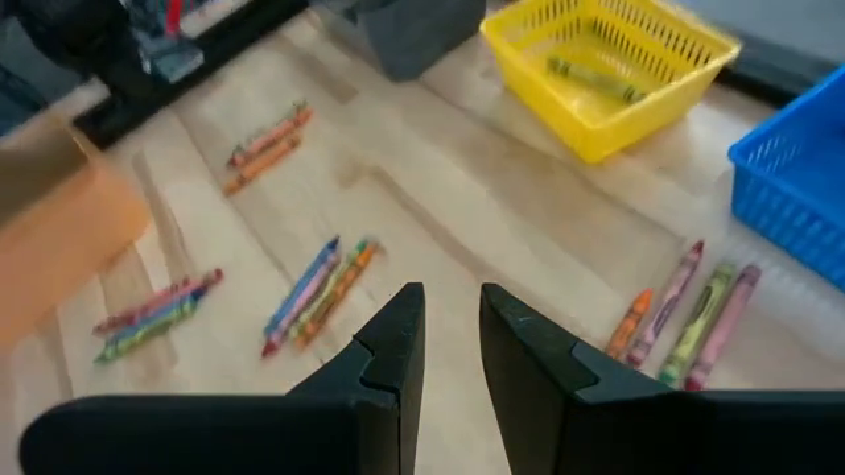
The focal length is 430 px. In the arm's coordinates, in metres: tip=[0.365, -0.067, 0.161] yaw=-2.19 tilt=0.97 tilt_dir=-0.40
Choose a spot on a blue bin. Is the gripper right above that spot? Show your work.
Blue bin: pixel (787, 157)
Going straight down, the gripper lands at: (532, 422)
Error right in the picture ≈ 0.180 m
Error up in the picture ≈ 0.145 m
Picture right, in the arm's axes = (cos(yaw), sin(yaw)) = (cos(-2.19), sin(-2.19)) = (-0.580, -0.814)
Picture up, in the arm's axes = (-sin(yaw), cos(yaw)) = (0.814, -0.580)
Move = error right × picture right + error up × picture up = 0.180 × (-0.580, -0.814) + 0.145 × (0.814, -0.580) = (0.014, -0.231) m
Goal = tip + move = (0.365, -0.067) + (0.014, -0.231) = (0.379, -0.298) m
Distance to move = √(0.014² + (-0.231)²) = 0.231 m
Lined up (within 0.02 m)? 0.231 ≥ 0.02, so no
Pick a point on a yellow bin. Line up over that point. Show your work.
Yellow bin: pixel (638, 40)
Going straight down, the gripper lands at: (532, 422)
Error right in the picture ≈ 0.121 m
Error up in the picture ≈ 0.271 m
Picture right, in the arm's axes = (cos(yaw), sin(yaw)) = (cos(-2.19), sin(-2.19)) = (-0.580, -0.814)
Picture up, in the arm's axes = (-sin(yaw), cos(yaw)) = (0.814, -0.580)
Move = error right × picture right + error up × picture up = 0.121 × (-0.580, -0.814) + 0.271 × (0.814, -0.580) = (0.150, -0.256) m
Goal = tip + move = (0.365, -0.067) + (0.150, -0.256) = (0.515, -0.323) m
Distance to move = √(0.150² + (-0.256)²) = 0.297 m
Lined up to begin with (within 0.02 m)? 0.297 ≥ 0.02, so no
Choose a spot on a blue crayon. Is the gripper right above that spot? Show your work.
Blue crayon: pixel (330, 250)
Going straight down, the gripper lands at: (532, 422)
Error right in the picture ≈ -0.137 m
Error up in the picture ≈ 0.131 m
Picture right, in the arm's axes = (cos(yaw), sin(yaw)) = (cos(-2.19), sin(-2.19)) = (-0.580, -0.814)
Picture up, in the arm's axes = (-sin(yaw), cos(yaw)) = (0.814, -0.580)
Move = error right × picture right + error up × picture up = -0.137 × (-0.580, -0.814) + 0.131 × (0.814, -0.580) = (0.186, 0.036) m
Goal = tip + move = (0.365, -0.067) + (0.186, 0.036) = (0.551, -0.031) m
Distance to move = √(0.186² + 0.036²) = 0.189 m
Lined up (within 0.02 m)? 0.189 ≥ 0.02, so no
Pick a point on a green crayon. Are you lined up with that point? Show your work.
Green crayon: pixel (617, 87)
Going straight down, the gripper lands at: (532, 422)
Error right in the picture ≈ 0.100 m
Error up in the picture ≈ 0.241 m
Picture right, in the arm's axes = (cos(yaw), sin(yaw)) = (cos(-2.19), sin(-2.19)) = (-0.580, -0.814)
Picture up, in the arm's axes = (-sin(yaw), cos(yaw)) = (0.814, -0.580)
Move = error right × picture right + error up × picture up = 0.100 × (-0.580, -0.814) + 0.241 × (0.814, -0.580) = (0.138, -0.221) m
Goal = tip + move = (0.365, -0.067) + (0.138, -0.221) = (0.503, -0.288) m
Distance to move = √(0.138² + (-0.221)²) = 0.261 m
Lined up (within 0.02 m)? 0.261 ≥ 0.02, so no
